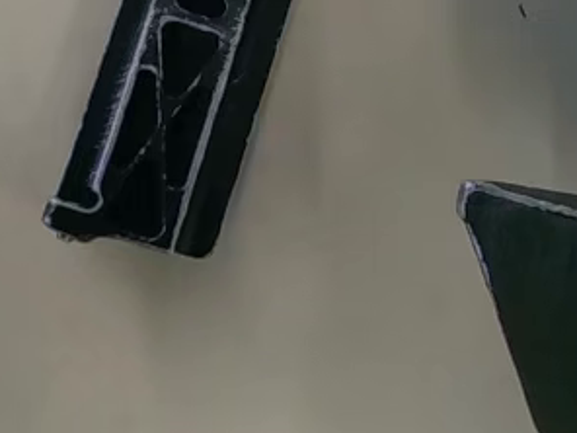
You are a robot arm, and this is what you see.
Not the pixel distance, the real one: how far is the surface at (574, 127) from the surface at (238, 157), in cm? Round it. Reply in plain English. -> Taking depth into account, the surface at (574, 127) and the surface at (238, 157) are 5 centimetres apart.
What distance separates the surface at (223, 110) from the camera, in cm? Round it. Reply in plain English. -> Judging by eye, the surface at (223, 110) is 12 centimetres from the camera.
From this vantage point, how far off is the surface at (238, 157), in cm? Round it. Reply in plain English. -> Looking through the camera, the surface at (238, 157) is about 12 centimetres away.
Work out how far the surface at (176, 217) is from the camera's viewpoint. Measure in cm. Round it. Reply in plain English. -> The z-distance from the camera to the surface at (176, 217) is 12 centimetres.
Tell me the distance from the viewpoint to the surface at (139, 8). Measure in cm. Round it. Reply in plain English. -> The surface at (139, 8) appears at a camera distance of 12 centimetres.
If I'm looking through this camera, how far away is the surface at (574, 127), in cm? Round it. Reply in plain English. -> From the lens, the surface at (574, 127) is about 13 centimetres away.
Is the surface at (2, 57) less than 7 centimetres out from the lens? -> No
